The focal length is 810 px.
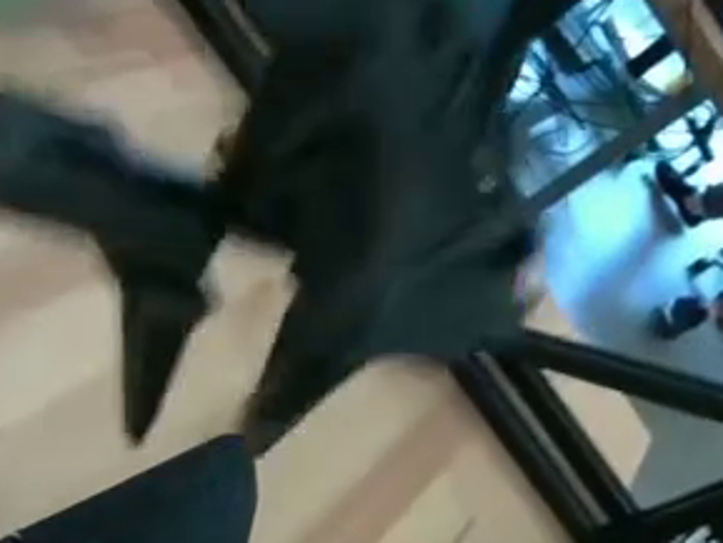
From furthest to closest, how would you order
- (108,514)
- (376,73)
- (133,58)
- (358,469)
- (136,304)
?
(133,58) → (358,469) → (136,304) → (376,73) → (108,514)

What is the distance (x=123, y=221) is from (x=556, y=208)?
8.121ft

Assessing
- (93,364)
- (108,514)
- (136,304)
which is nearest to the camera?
(108,514)

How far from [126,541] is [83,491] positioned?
0.363m

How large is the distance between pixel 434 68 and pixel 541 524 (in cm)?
46.3

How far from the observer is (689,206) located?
3.149m

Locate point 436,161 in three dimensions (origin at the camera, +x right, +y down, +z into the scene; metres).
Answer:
(0.020, -0.029, 0.217)

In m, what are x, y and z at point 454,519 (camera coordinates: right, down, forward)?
(0.064, 0.170, 0.545)

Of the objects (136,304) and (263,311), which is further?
(263,311)

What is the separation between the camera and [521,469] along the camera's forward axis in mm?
611

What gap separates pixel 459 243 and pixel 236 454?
0.401 ft

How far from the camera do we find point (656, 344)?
102.11 inches

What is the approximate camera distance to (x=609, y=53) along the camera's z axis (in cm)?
288.0

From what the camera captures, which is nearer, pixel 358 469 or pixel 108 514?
pixel 108 514

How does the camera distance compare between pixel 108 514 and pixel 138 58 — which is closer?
pixel 108 514

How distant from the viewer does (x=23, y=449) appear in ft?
1.337

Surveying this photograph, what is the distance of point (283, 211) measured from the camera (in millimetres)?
241

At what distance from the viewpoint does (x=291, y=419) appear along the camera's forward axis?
30.3 cm

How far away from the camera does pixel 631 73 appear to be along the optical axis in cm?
291.6

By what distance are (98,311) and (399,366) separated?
20.9 centimetres

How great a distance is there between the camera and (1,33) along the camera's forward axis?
1.721 ft

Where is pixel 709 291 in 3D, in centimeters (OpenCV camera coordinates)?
(130.3, 7.1, 288.9)

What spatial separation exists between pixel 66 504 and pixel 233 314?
0.157 meters
